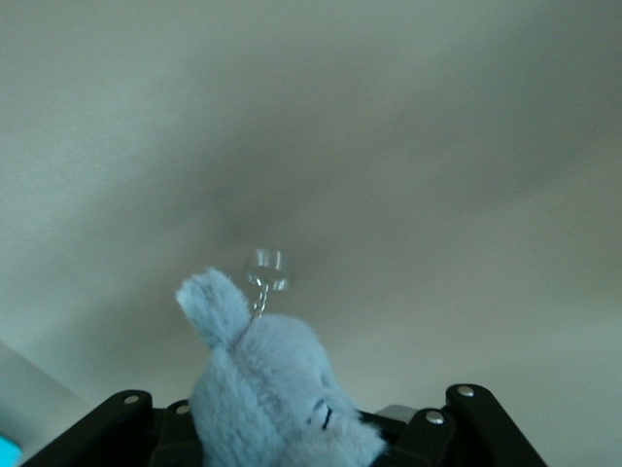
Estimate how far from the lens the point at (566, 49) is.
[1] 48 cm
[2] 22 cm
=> 2
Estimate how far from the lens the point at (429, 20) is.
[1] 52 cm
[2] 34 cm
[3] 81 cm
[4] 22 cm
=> 4
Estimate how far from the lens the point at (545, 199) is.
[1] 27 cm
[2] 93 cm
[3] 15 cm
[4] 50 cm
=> 1
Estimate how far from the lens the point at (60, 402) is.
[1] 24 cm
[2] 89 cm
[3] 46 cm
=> 3
